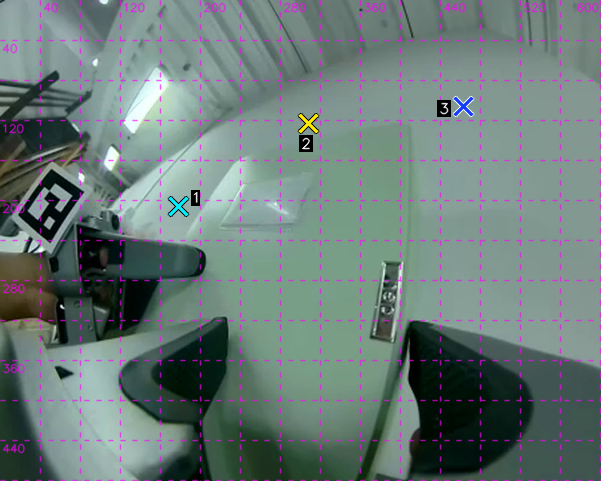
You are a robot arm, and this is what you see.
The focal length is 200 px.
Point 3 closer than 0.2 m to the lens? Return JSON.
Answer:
{"value": false}
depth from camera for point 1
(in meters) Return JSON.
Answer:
{"value_m": 0.633}
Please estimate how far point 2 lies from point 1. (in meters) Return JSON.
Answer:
{"value_m": 0.506}
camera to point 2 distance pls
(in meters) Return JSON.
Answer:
{"value_m": 0.502}
